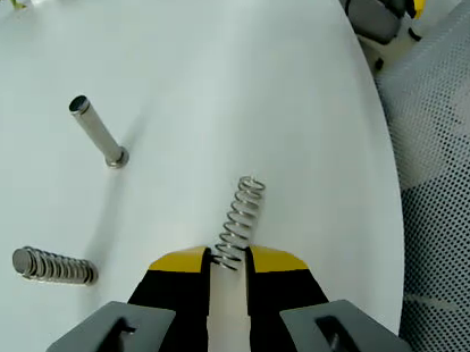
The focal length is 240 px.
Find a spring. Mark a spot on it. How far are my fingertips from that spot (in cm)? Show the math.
Where the fingertips would meet: pixel (229, 258), depth ≈ 11.6 cm
Spring: pixel (243, 212), depth ≈ 13.4 cm
Ahead = object depth − fingertip depth = 13.4 − 11.6 = 1.8 cm
Right of the fingertips ≈ 0.8 cm
Down from the fingertips ≈ -2.0 cm
Straight-line distance = √(ahead² + right² + down²) = √(1.8² + 0.8² + (-2.0)²) = 2.8 cm
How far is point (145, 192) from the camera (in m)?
0.142
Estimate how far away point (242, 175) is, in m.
0.148
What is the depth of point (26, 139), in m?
0.164
